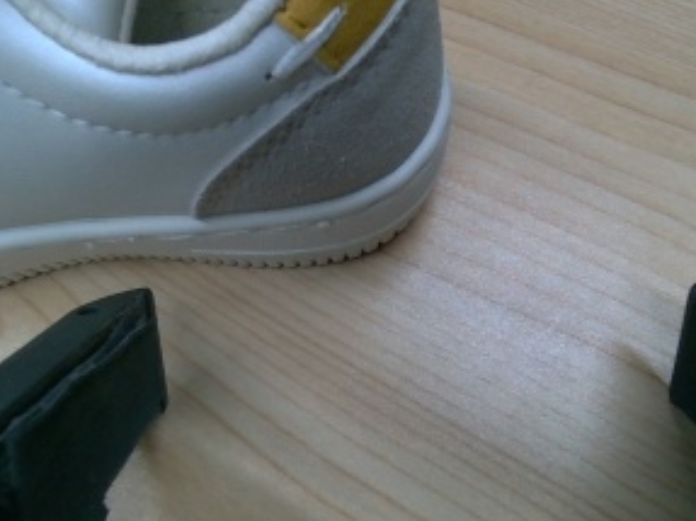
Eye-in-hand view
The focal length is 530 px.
Which one is closer up, the spot at (323, 415) or the spot at (556, 178)?
=> The spot at (323, 415).
How far is the spot at (88, 248) from where the picture was taken?
=> Approximately 9.7 centimeters.
distance camera the spot at (406, 347)
=> It's 10.1 centimeters away.
